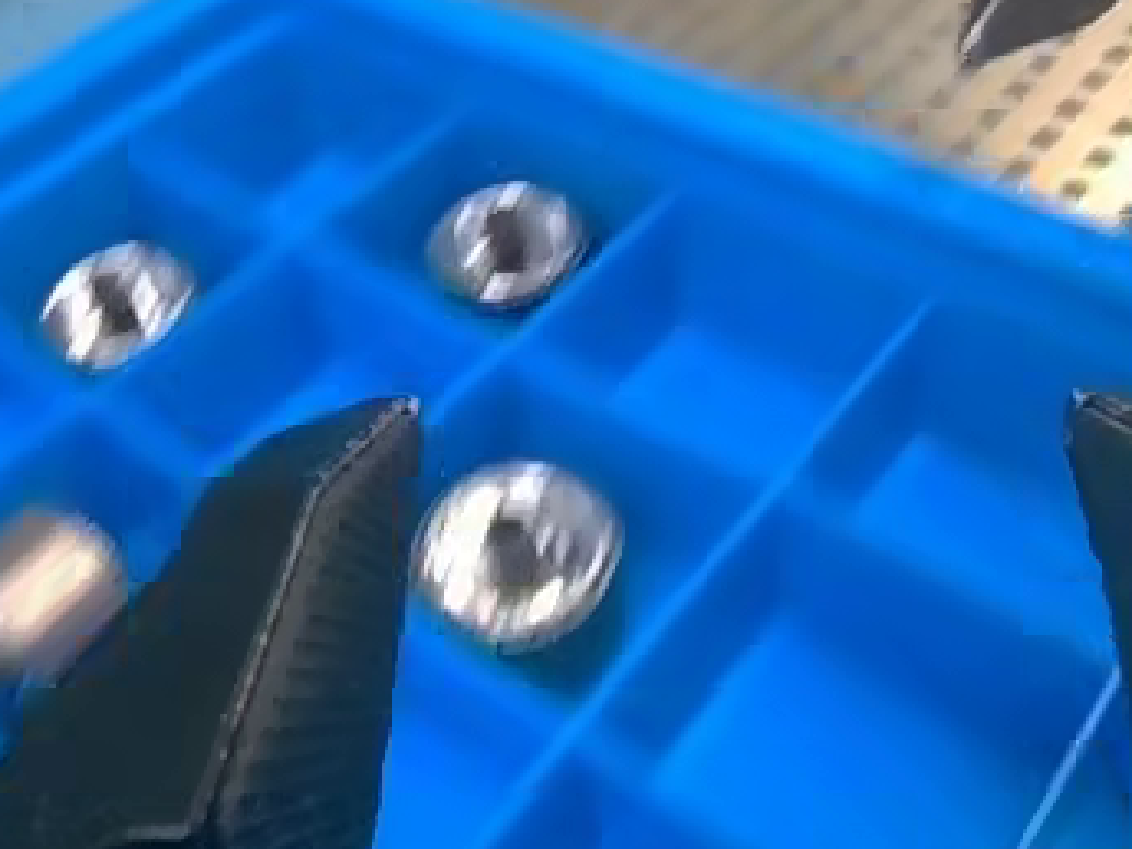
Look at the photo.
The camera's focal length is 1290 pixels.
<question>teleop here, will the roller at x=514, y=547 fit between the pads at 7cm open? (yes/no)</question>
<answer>Yes.</answer>
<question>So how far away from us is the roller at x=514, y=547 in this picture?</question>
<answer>Roughly 8.4in.</answer>
